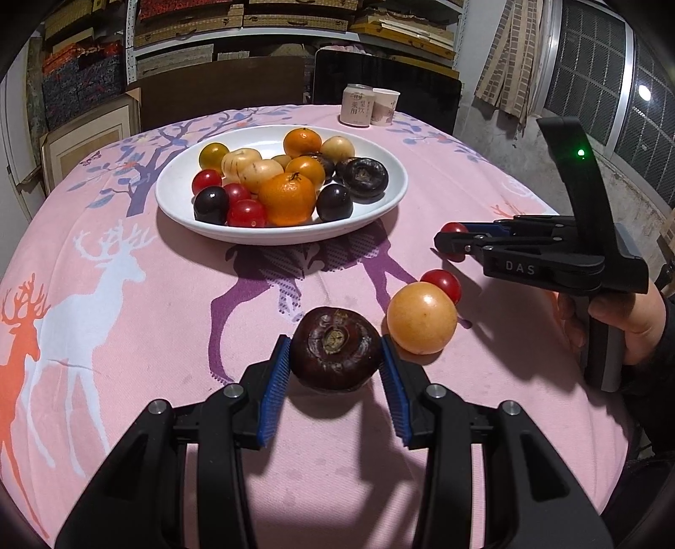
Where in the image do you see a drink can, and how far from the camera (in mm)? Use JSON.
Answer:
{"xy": [357, 105], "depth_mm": 436}

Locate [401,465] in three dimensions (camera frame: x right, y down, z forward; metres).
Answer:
(0.035, 0.097, 0.106)

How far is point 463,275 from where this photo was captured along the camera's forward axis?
207mm

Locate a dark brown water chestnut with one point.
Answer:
(335,354)

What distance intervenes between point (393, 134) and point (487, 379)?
1.602 feet

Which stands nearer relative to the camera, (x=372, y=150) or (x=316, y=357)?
(x=316, y=357)

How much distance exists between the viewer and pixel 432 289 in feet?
0.483

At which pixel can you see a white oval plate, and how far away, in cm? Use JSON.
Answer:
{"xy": [177, 186], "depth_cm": 21.9}

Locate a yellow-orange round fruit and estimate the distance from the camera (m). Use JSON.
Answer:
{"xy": [422, 318], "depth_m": 0.138}

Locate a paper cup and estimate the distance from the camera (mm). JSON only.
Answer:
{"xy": [385, 107], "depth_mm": 468}

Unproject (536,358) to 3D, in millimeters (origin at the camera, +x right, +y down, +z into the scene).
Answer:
(162, 64, 153)

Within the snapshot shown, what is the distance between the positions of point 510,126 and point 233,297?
1743 millimetres

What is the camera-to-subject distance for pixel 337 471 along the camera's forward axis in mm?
102

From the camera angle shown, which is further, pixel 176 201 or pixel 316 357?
pixel 176 201

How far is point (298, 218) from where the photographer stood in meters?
0.191

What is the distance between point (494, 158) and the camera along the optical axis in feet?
4.276

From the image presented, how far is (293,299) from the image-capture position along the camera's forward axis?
6.71 inches

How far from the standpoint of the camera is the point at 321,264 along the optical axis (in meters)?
0.194

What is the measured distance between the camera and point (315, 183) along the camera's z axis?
0.222 meters

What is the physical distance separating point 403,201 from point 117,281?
29.3 cm

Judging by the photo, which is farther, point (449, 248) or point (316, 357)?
point (449, 248)

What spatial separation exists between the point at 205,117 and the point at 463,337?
2.040 feet
